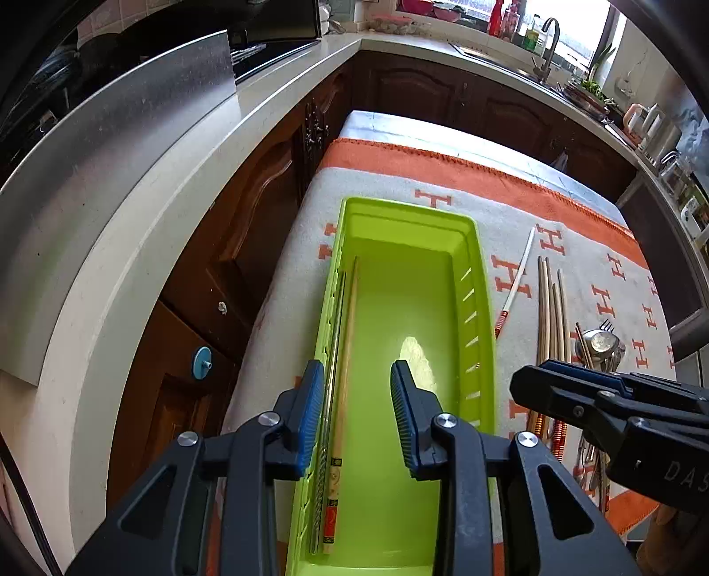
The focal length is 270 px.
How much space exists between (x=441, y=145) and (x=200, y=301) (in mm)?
401

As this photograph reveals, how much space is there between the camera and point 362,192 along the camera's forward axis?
28.8 centimetres

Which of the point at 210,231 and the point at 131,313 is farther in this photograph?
the point at 210,231

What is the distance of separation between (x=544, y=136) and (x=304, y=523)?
106.6 cm

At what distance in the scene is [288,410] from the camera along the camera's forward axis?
0.086 meters

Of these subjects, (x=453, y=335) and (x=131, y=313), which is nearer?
(x=131, y=313)

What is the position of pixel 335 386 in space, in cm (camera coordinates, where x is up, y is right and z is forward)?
(-6.1, -1.2, 18.6)

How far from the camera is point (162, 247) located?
14.3 centimetres

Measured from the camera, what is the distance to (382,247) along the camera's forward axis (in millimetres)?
249

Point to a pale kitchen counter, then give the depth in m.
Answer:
(133, 222), 0.131 m

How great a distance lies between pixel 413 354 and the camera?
0.205 m

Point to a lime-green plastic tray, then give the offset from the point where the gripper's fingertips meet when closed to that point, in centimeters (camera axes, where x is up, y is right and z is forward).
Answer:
(483, 284), offset (4.7, 9.9, 5.8)

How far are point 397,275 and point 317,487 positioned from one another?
18.1 centimetres

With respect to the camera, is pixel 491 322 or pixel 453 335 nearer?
pixel 491 322

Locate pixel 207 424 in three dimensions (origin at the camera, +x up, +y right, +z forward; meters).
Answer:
(-0.150, -0.176, 0.272)

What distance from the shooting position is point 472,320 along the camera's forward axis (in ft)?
0.642

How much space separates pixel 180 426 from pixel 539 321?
38.6 cm

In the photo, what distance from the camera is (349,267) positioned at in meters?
0.235

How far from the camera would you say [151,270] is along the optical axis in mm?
137
